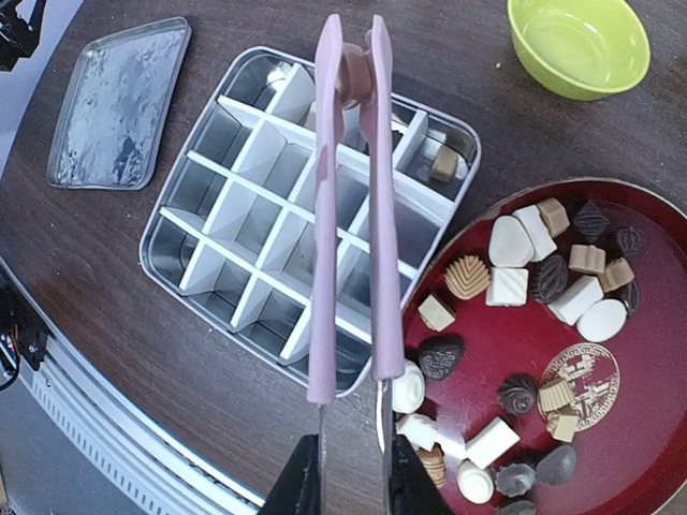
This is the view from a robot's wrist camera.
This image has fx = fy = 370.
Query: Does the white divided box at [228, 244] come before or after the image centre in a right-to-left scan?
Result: after
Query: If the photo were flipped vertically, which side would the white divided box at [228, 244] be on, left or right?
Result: left
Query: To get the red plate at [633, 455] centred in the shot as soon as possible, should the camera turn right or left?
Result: right
